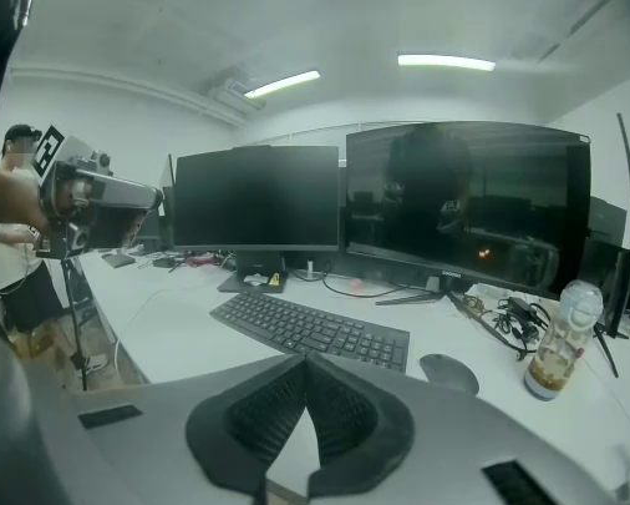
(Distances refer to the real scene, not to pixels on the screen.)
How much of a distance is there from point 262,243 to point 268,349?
32.8 cm

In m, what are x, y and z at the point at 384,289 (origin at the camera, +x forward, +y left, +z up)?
(0.572, -0.220, -0.117)

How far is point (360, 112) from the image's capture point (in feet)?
8.547

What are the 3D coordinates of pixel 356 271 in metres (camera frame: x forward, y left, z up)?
(0.653, -0.148, -0.066)

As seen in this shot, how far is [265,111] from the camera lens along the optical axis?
3.159 meters

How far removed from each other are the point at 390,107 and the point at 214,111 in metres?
2.974

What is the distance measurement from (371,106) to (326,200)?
3.045 m

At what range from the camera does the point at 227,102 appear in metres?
2.806

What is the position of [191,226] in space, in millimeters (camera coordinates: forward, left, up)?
(540, 402, 88)

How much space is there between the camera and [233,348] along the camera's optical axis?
0.989 feet

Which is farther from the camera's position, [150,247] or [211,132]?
[211,132]

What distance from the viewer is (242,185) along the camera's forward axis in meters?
0.539

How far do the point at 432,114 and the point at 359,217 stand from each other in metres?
3.058

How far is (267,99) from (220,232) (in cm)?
398.5

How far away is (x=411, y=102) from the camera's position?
2.285 meters

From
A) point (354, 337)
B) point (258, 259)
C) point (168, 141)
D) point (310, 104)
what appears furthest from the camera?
point (310, 104)

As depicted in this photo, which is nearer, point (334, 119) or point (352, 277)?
point (352, 277)

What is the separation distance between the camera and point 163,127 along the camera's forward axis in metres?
2.166

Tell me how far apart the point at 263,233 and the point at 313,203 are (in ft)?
0.572

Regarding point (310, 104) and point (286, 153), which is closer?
point (286, 153)

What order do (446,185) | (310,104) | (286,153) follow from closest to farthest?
(446,185) < (286,153) < (310,104)

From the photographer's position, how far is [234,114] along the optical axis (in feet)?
9.990

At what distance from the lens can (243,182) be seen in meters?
0.538
